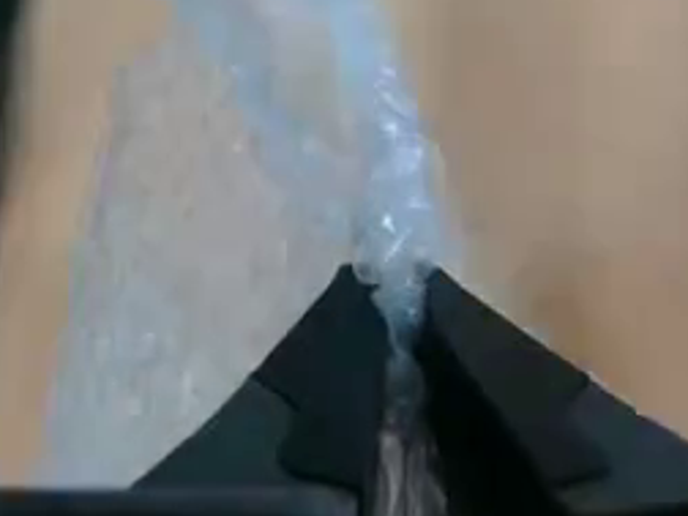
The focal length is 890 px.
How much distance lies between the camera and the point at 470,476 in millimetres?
76

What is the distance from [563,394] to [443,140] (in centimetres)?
26.6

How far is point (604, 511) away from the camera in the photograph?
0.056 m

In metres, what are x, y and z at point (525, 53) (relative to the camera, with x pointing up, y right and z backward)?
(0.080, 0.071, -0.341)

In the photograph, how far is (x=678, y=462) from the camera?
6.4 cm

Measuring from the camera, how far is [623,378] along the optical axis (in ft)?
1.039

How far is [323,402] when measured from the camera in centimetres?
7.2

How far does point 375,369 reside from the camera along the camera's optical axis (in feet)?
0.258

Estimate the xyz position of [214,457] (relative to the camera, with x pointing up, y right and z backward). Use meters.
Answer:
(-0.014, -0.009, -0.064)

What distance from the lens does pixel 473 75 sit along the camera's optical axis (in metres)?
0.338

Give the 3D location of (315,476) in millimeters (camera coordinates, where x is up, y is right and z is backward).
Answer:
(-15, -2, -61)

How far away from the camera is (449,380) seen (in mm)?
82

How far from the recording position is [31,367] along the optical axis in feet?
0.970
